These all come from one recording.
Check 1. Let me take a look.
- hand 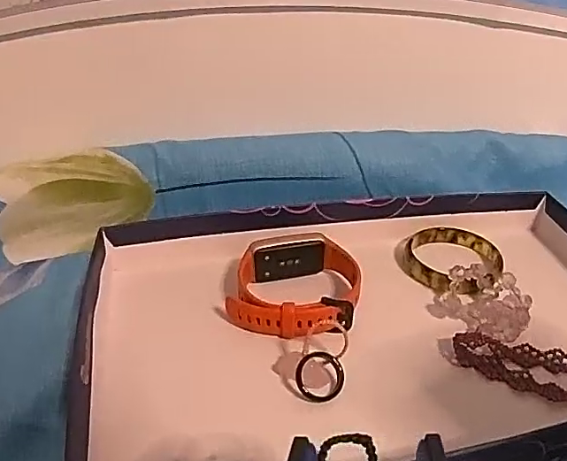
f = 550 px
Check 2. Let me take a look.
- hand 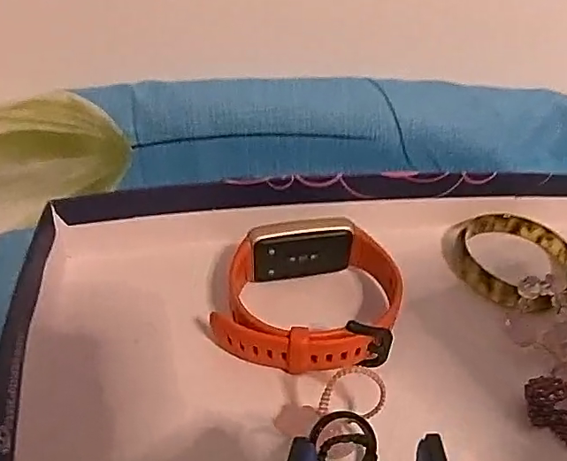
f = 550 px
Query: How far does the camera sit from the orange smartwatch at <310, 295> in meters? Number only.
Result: 0.216
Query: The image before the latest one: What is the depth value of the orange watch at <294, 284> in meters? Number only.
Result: 0.303
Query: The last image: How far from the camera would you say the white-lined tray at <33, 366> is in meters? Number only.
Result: 0.171
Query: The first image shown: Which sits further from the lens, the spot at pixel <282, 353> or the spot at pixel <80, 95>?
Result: spot at pixel <80, 95>
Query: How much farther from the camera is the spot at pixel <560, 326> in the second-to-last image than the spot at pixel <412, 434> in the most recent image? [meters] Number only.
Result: 0.106
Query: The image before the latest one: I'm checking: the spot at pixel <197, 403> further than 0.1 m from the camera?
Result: yes
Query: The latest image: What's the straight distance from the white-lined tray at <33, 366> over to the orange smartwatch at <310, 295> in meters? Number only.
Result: 0.110
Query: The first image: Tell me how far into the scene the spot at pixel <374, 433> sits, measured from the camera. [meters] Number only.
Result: 0.215
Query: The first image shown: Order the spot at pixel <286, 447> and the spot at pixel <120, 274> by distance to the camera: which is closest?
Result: spot at pixel <286, 447>
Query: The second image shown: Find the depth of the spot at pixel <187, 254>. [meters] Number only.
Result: 0.231
